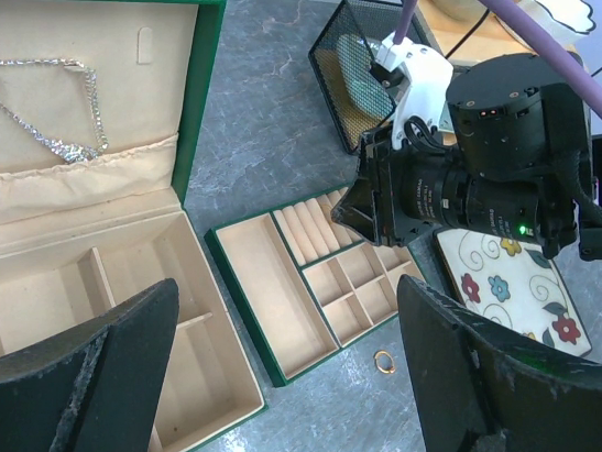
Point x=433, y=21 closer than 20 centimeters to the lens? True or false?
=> False
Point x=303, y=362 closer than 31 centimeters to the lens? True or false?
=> False
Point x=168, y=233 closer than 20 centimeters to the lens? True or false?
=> False
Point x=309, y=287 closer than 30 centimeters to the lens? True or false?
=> False
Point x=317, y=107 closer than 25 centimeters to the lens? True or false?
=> False
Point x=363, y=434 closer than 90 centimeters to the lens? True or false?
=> True
